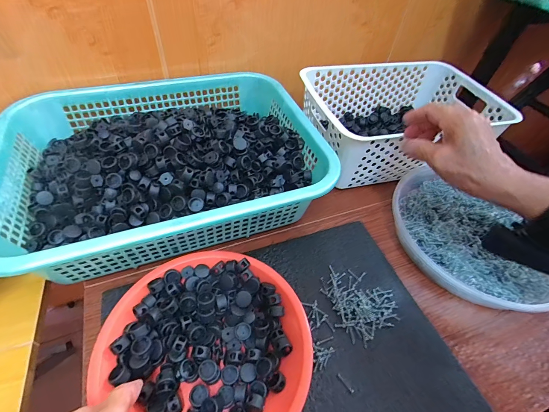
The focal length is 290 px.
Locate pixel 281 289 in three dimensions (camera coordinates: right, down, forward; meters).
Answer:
(0.008, 0.090, 0.309)

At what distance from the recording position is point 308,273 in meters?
0.353

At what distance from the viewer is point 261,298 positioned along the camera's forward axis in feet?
0.996

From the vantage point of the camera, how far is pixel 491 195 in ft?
0.888

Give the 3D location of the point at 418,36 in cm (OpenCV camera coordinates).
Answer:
(29.8, -35.1, 59.1)

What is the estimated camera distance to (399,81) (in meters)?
0.545

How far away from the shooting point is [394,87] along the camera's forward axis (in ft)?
1.807

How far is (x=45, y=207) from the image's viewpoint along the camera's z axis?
1.084 ft

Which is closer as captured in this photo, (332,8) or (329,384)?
(329,384)

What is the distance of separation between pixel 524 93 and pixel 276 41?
55.1 cm

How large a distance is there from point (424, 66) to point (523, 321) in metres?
0.441

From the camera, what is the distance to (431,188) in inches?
17.55

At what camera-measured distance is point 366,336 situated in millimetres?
304

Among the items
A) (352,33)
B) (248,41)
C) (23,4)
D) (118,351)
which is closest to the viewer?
(118,351)

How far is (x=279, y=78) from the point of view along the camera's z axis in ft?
1.774

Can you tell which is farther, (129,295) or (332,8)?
(332,8)

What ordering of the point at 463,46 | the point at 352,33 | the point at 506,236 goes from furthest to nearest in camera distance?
the point at 463,46
the point at 352,33
the point at 506,236

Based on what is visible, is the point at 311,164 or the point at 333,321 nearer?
the point at 333,321

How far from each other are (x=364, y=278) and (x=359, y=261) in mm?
25

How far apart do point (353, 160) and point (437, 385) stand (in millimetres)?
275

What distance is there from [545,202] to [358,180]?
0.740ft

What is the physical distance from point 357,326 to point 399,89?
0.462 meters

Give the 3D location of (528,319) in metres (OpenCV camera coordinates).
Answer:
(0.305, 0.137, 0.342)
